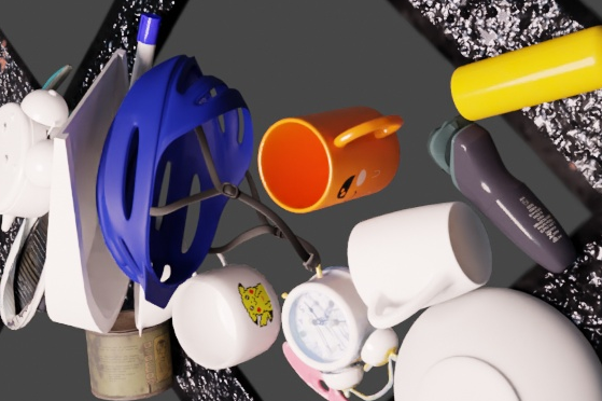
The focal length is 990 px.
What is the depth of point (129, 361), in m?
1.023
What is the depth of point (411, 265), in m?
0.738
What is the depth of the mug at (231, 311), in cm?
96.4
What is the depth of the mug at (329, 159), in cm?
81.5
